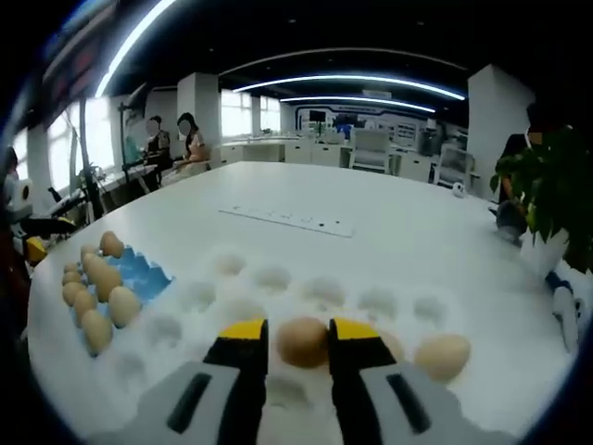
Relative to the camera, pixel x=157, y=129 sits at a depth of 1882 mm.
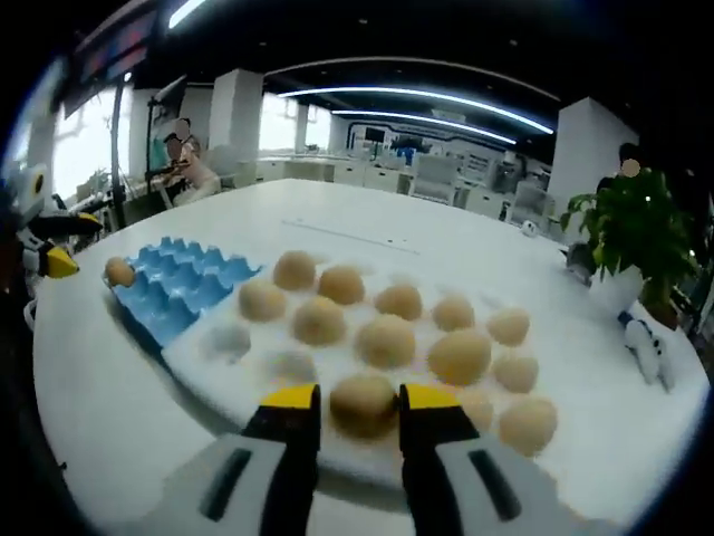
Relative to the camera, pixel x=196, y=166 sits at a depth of 1659 mm.
